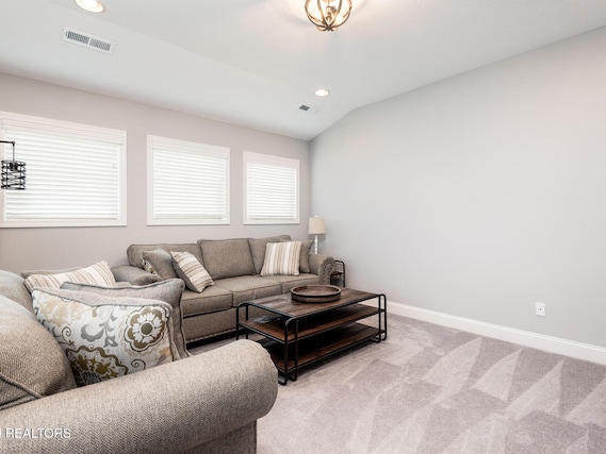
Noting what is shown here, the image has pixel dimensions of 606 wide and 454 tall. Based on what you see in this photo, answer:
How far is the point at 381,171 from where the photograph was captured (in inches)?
163

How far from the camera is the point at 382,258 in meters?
4.16

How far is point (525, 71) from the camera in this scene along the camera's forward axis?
2.93m

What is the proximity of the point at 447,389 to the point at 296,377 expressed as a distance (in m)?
1.05

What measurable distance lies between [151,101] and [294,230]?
254cm

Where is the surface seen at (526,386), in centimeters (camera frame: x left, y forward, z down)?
(-156, 221, 111)

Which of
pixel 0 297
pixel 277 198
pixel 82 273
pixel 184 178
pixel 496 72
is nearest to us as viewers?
pixel 0 297

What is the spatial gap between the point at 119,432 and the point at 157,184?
3.36 m

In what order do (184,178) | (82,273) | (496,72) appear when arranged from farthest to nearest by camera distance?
1. (184,178)
2. (496,72)
3. (82,273)

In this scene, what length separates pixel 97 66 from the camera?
117 inches

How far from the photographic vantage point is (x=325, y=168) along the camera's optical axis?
4.96 meters

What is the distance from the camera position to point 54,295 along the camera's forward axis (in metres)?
1.15

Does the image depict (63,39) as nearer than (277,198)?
Yes

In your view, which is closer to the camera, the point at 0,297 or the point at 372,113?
the point at 0,297

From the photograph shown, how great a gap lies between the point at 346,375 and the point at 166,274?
6.20 feet

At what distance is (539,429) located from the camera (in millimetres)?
1766

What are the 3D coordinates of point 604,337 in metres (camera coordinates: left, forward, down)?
(-2.43, 2.54, 0.89)

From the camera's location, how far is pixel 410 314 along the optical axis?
12.6 feet

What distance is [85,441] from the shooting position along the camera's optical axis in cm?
77

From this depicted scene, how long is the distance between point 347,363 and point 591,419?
155 cm

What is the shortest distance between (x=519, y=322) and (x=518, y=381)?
0.88m

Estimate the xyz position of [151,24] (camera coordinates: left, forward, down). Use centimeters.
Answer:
(117, 259, -157)

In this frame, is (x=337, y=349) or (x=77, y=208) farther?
(x=77, y=208)
